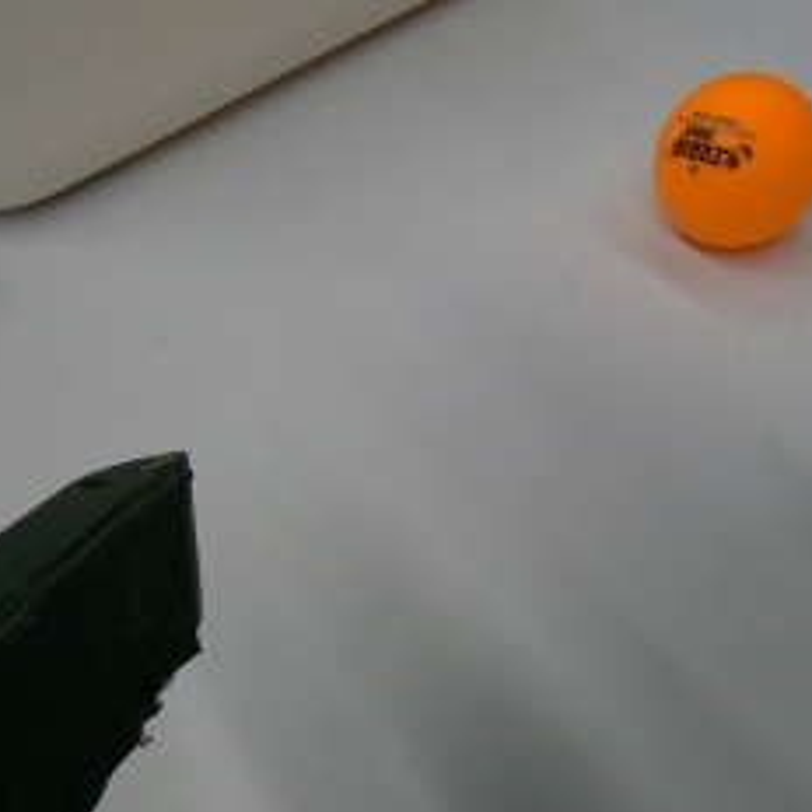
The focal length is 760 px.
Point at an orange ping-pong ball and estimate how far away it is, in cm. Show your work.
Position in the image: (740, 148)
Edge pixels: (740, 75), (740, 246)
Size in pixels = 246 - 75 = 171 px
Physical size ≈ 3.8 cm
Depth = focal length · physical size / size in pixels = 760 · 3.8 / 171 = 16.9 cm
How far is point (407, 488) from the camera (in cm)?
16.4
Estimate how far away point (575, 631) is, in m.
0.143
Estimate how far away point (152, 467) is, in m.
0.071
